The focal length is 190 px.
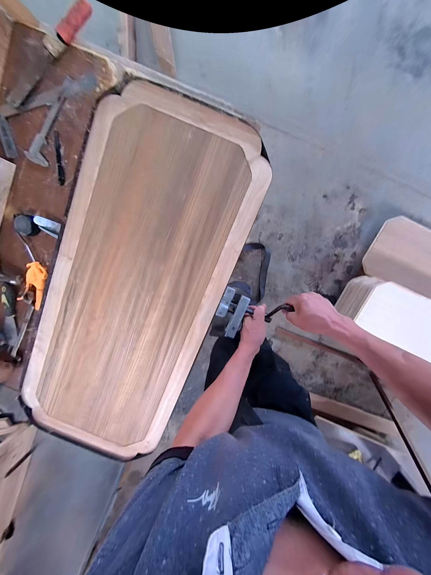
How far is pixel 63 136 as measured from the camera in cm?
49.0

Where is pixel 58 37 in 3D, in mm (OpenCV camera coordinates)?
(-367, -583, 435)

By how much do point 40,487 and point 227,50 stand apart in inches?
86.09

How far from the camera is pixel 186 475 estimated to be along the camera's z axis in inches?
9.14

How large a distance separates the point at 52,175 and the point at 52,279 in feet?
0.916

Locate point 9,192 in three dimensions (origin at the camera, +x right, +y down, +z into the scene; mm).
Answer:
(-571, -262, 515)

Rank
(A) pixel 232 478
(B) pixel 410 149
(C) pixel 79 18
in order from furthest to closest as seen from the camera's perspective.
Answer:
(B) pixel 410 149
(C) pixel 79 18
(A) pixel 232 478

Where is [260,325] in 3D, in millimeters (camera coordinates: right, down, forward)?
(116, 97, 477)

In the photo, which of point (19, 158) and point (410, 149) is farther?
point (410, 149)

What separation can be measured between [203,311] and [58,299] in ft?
1.324

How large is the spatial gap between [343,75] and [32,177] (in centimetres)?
155.3

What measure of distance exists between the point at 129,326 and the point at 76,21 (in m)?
0.738

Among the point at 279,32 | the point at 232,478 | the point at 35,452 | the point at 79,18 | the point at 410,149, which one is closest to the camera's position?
the point at 232,478

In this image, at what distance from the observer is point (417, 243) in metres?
1.137

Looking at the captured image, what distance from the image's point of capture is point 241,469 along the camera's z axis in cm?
22.4

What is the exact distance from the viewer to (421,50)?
0.942m

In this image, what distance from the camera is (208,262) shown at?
19.01 inches

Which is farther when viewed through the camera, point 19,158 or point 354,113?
point 354,113

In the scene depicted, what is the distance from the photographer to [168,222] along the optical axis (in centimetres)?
47.3

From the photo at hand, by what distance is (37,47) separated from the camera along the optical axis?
463 mm

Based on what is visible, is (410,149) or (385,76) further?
(410,149)

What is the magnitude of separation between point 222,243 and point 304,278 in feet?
3.181

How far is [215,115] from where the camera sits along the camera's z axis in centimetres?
42.0
